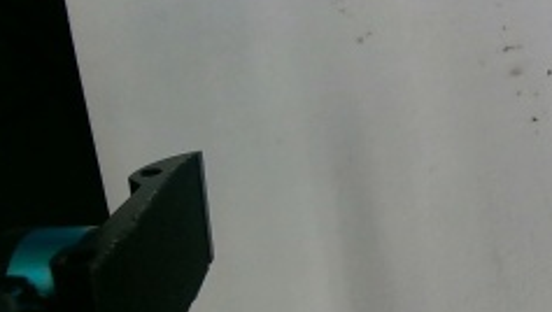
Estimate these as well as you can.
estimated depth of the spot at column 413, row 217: 8.3in
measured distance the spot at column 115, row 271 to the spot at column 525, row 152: 7.3in
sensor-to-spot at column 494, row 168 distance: 8.1in
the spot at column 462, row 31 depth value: 8.3in
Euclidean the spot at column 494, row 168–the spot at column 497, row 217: 0.8in
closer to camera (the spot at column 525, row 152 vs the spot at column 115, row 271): the spot at column 115, row 271
